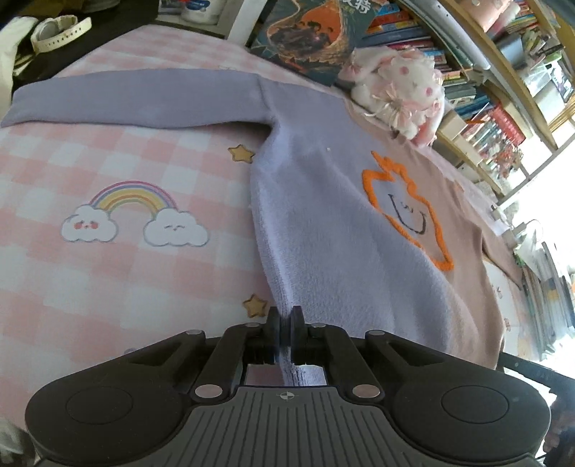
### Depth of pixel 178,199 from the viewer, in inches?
About 7.0 inches.

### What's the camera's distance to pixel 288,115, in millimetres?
About 289 millimetres.

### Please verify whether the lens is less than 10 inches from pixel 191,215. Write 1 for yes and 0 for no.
1

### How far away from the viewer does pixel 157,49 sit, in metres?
About 0.276 metres.

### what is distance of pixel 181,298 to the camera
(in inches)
About 5.8 inches.

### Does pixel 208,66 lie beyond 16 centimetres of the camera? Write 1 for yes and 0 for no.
1

